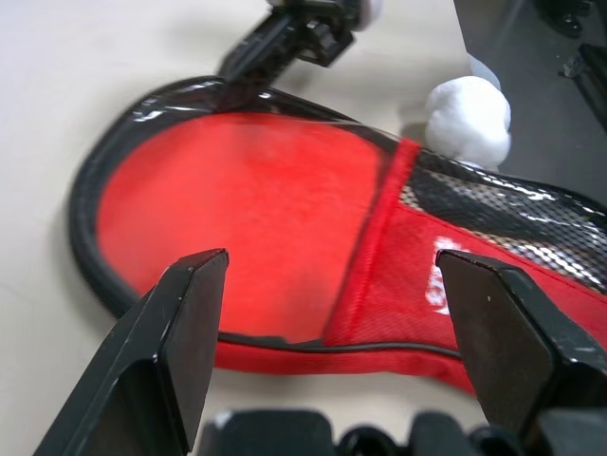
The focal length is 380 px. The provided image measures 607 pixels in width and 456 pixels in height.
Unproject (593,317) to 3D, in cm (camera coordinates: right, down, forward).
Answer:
(14.3, 4.3, 18.1)

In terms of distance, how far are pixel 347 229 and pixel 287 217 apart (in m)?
0.03

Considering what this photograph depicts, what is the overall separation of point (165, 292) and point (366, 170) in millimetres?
175

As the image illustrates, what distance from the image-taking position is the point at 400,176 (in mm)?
220

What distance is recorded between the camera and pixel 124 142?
218 millimetres

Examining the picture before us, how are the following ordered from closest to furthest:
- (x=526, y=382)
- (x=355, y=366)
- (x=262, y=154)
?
(x=526, y=382) < (x=355, y=366) < (x=262, y=154)

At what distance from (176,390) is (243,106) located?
0.21m

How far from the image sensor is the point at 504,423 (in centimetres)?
7.2

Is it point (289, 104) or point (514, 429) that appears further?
point (289, 104)

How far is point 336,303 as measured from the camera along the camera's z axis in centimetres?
17.8

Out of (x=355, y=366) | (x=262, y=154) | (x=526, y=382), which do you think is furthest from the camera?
(x=262, y=154)

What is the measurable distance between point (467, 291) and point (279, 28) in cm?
19.1

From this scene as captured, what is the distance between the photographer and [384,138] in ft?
0.79

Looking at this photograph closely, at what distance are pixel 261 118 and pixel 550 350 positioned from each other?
8.60 inches

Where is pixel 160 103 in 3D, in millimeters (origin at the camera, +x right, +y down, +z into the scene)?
(-90, -80, 234)

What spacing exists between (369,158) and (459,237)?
72 millimetres

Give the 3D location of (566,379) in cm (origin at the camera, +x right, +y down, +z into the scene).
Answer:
(4.3, 2.4, 6.0)

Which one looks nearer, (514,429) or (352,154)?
(514,429)

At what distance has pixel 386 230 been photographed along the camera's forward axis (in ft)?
0.65

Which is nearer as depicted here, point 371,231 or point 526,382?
point 526,382

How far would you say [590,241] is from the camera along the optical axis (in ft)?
0.67

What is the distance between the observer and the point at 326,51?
237 mm

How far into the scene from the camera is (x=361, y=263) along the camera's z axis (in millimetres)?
188
